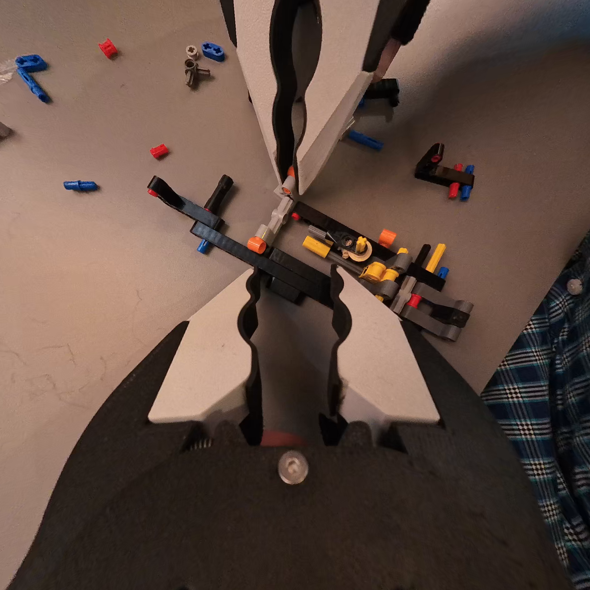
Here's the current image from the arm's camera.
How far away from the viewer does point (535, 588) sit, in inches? 1.4 inches
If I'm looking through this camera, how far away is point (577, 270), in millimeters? 159 millimeters
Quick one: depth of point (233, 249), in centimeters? 14.9 centimeters
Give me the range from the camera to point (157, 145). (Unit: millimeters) 161 millimeters
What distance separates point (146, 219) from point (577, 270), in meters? 0.276 meters
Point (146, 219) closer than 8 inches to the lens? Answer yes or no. yes
